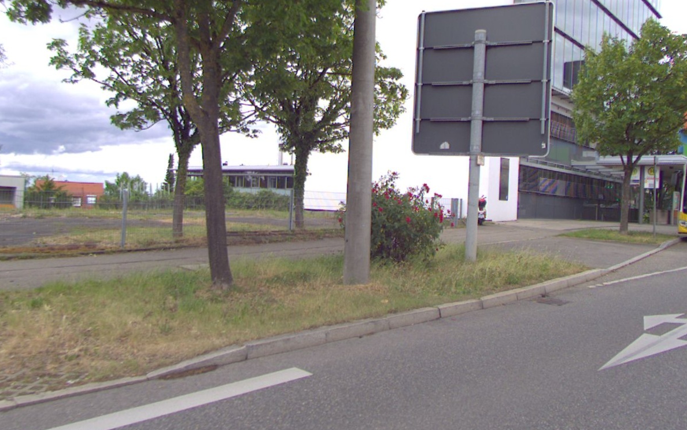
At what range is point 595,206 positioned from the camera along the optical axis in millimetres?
39119

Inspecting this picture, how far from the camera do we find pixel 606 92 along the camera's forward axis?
2193 cm

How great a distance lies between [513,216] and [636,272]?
56.2 feet

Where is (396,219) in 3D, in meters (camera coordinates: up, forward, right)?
(-0.07, 9.99, 0.92)

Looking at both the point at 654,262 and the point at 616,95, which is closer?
the point at 654,262

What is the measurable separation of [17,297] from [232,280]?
2.62m

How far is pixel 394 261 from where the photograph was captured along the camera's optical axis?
1044 cm

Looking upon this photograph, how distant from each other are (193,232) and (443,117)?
7574 millimetres

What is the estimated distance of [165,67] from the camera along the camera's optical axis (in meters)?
11.6

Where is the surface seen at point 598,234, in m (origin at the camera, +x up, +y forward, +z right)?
(-0.64, 20.84, 8.91)

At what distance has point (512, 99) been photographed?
1196 centimetres

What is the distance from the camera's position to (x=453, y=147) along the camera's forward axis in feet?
40.4

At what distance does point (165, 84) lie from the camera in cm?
1240

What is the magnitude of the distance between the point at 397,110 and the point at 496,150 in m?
5.82

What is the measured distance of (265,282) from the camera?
8.00m

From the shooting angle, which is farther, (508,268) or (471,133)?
(471,133)

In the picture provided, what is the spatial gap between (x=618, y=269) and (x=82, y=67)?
1242 cm

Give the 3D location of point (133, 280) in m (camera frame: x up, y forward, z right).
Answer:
(-0.86, 7.61, -2.84)

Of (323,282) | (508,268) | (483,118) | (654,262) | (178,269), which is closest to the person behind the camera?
(323,282)

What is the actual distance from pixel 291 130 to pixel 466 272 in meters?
8.85

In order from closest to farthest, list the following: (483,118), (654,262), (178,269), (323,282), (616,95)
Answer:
(323,282), (178,269), (483,118), (654,262), (616,95)

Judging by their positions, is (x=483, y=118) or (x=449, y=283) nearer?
(x=449, y=283)

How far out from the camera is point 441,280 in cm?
909
